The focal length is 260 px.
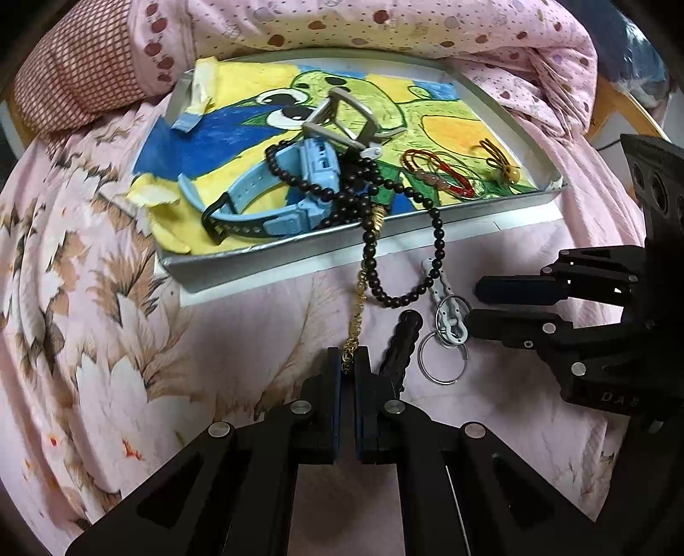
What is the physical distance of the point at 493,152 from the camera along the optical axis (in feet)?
0.67

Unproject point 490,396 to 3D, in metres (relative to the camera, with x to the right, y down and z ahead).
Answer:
(0.084, 0.062, 0.124)

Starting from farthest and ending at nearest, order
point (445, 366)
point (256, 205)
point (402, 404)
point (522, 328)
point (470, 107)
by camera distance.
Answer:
point (470, 107), point (256, 205), point (445, 366), point (522, 328), point (402, 404)

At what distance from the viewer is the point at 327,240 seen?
124mm

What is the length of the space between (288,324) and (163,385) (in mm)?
75

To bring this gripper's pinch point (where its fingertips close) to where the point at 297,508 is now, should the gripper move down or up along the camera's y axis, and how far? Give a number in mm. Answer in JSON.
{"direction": "down", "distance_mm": 66}

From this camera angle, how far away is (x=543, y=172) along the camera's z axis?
0.684 feet

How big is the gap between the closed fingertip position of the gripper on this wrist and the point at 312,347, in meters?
0.02

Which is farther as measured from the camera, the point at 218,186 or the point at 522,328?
the point at 218,186

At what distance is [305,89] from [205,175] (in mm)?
153

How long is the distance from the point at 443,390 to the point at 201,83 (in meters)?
0.32

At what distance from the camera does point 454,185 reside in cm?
18.1

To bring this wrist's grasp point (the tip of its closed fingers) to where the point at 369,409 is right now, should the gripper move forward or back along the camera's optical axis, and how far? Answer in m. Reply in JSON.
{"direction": "back", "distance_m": 0.049}

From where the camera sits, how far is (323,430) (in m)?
0.07

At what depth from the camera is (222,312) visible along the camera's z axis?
125 millimetres

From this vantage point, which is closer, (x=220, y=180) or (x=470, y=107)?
(x=220, y=180)

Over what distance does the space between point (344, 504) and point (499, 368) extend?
0.11 metres

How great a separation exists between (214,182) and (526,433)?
26.0 cm

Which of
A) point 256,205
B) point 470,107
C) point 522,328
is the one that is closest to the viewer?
point 522,328

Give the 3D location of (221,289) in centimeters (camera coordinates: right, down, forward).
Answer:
(-6.5, 0.1, 12.9)

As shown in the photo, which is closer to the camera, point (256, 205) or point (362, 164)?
point (362, 164)

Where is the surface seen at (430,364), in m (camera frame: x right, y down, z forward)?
(0.046, 0.040, 0.128)

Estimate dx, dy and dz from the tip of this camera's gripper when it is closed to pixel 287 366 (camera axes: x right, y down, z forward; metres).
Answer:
(-0.026, 0.002, -0.013)

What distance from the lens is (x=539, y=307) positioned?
15.2 centimetres

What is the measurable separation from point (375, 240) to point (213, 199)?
10.7 cm

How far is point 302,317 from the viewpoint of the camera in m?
0.13

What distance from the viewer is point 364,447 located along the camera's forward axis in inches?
2.64
